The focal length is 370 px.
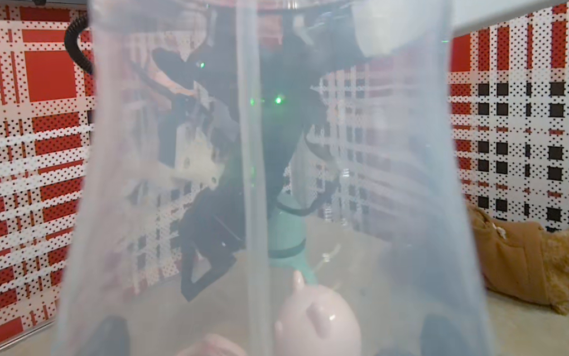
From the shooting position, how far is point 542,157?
2.213ft

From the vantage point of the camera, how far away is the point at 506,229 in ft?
1.806

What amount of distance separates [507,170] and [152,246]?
0.736 m

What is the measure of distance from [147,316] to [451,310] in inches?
6.78

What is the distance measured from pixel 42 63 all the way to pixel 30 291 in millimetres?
335

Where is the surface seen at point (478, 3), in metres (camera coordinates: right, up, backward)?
(0.138, 0.117, -0.257)

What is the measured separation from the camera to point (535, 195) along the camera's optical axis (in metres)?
0.698

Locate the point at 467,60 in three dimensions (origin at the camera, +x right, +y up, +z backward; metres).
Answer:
(0.348, 0.213, -0.707)

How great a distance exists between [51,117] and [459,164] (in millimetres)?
744

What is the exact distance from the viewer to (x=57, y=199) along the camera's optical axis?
0.607m

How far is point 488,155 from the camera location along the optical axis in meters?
0.729

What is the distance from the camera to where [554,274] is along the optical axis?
1.725ft

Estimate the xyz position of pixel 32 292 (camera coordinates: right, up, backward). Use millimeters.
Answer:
(-398, -165, -611)

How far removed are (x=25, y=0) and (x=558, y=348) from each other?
786 mm

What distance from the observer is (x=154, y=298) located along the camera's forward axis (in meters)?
0.132

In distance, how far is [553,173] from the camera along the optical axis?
671 mm

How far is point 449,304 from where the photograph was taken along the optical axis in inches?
9.00

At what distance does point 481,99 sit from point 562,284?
32.4cm
